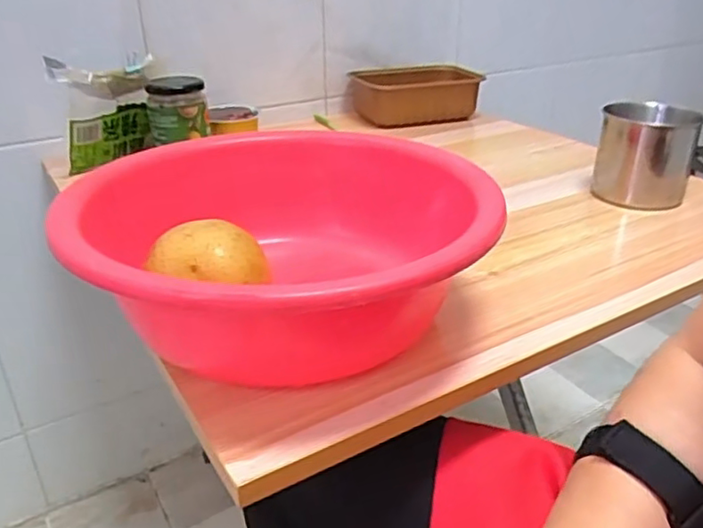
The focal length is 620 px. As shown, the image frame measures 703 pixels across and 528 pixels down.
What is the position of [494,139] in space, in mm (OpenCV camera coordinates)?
(194, -169, 838)

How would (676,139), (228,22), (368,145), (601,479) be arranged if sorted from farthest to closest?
(228,22)
(676,139)
(368,145)
(601,479)

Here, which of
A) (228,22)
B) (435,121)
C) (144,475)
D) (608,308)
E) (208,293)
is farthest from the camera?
(228,22)

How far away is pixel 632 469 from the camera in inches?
12.29

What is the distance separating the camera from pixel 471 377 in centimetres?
37.2

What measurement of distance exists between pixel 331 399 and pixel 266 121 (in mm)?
626

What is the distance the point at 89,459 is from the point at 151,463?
107 millimetres

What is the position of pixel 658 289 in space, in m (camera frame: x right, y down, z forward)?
(0.232, 0.019, 0.466)

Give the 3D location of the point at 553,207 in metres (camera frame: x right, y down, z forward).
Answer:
(0.204, -0.057, 0.621)

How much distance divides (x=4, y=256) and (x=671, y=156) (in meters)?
0.770

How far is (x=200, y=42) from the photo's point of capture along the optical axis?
4.042 ft

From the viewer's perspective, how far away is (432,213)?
470 millimetres

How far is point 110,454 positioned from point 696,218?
2.968 feet

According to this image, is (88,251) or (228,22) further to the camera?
(228,22)

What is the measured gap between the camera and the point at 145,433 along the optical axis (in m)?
1.026

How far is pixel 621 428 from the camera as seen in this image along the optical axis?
322 millimetres

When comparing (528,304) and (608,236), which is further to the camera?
(608,236)

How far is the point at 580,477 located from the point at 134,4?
1.068m

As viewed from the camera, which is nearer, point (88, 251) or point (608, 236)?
point (88, 251)

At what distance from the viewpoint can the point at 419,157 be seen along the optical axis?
47.9 cm

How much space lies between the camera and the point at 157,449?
3.459 ft

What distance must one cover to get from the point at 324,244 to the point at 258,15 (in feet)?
2.751

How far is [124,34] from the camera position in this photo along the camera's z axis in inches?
46.12
